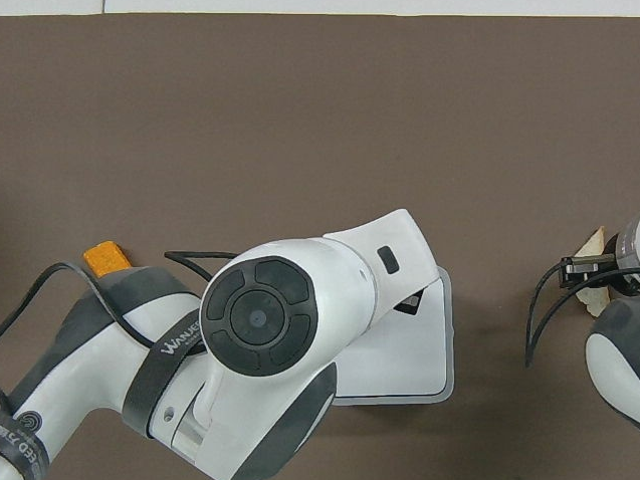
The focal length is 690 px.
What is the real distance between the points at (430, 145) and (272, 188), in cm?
20.9
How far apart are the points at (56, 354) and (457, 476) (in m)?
0.53
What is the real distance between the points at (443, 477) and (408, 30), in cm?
57.0
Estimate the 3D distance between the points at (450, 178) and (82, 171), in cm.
46.9
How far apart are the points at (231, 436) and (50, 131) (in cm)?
63.7
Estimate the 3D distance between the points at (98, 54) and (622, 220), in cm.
70.5
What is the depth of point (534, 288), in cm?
85.4
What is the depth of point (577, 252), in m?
0.86
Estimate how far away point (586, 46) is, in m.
0.89
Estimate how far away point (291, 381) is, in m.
0.42
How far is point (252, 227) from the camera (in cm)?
87.3
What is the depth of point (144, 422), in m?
0.46
